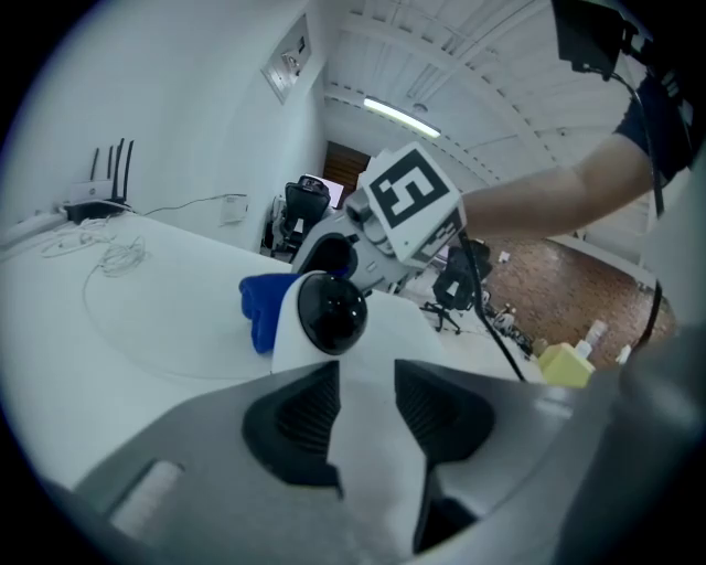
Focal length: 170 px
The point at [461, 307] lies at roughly 69.4 inches from the camera.
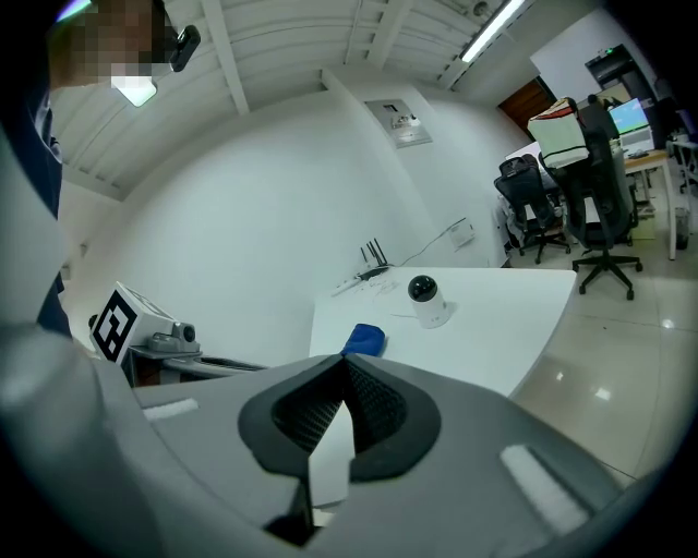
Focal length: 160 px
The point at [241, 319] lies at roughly 45.4 inches from the camera.
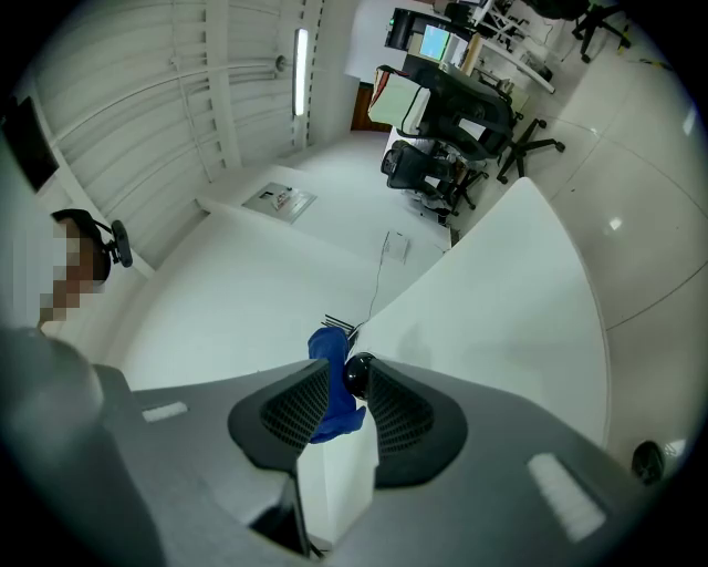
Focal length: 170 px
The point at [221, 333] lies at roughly 39.8 inches from the camera.
